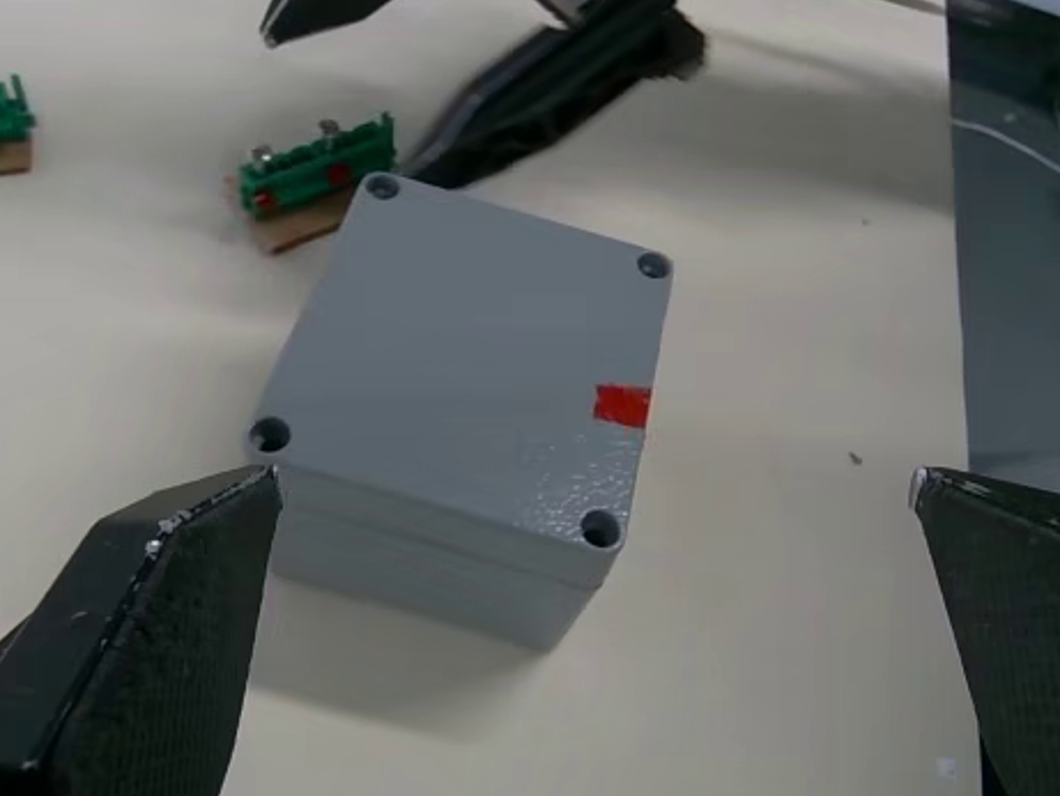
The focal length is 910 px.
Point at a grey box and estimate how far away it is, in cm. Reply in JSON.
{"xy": [449, 419], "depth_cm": 17.3}
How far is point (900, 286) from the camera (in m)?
0.297
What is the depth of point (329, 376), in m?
0.172
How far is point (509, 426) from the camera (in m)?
0.174
